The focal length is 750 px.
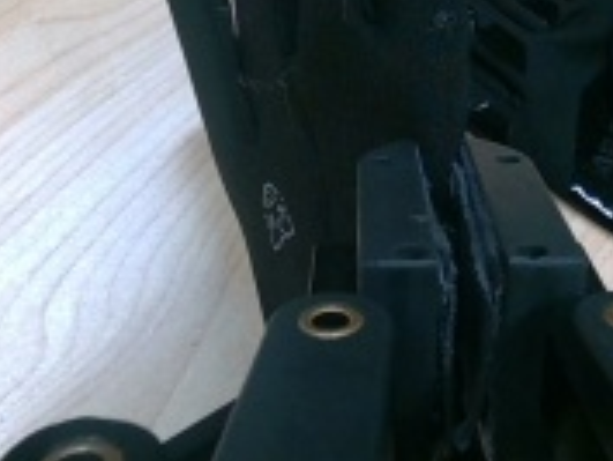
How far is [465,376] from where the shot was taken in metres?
0.093

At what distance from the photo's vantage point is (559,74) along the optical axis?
0.231m

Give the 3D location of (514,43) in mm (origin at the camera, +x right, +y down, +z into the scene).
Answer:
(67, -60, 235)

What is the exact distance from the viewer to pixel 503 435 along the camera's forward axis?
0.290 ft

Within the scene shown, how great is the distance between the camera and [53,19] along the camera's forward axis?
0.774 feet

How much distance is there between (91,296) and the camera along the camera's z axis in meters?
0.200

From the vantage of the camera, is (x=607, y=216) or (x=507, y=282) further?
(x=607, y=216)

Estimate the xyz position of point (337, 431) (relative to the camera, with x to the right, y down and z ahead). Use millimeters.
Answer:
(3, 17, 63)

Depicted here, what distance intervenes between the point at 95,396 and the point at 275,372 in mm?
130

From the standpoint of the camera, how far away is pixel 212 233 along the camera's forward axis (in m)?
0.210

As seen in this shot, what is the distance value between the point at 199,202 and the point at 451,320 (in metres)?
0.132

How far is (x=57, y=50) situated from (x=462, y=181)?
6.38 inches

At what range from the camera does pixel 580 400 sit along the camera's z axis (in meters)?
0.073

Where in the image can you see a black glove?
[337,64]

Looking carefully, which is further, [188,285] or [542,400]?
[188,285]

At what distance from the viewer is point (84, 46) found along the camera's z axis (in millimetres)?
233

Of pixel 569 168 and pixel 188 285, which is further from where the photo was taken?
pixel 569 168

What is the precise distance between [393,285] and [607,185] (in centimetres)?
16.1
